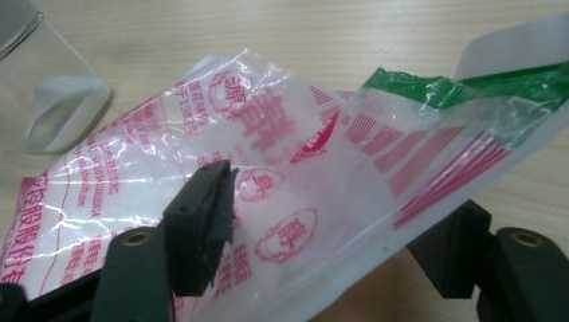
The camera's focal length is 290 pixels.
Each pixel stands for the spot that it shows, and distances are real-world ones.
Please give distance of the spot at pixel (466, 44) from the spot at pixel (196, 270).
19.1 cm.
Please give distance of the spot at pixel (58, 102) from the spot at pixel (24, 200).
11.2 cm.
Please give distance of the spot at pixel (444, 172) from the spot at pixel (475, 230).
1.5 cm.
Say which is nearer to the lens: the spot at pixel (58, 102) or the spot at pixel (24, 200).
The spot at pixel (24, 200).
